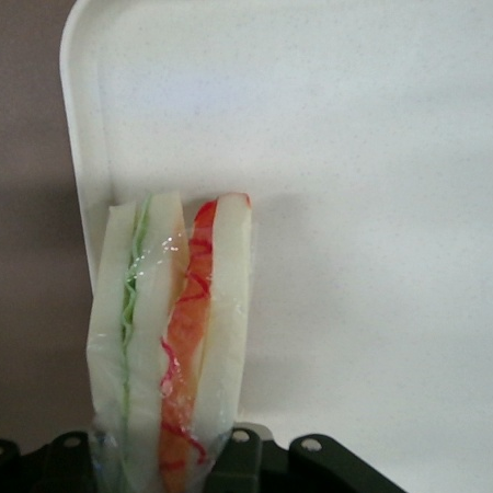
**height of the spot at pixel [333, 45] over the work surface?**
Approx. 0.0 inches

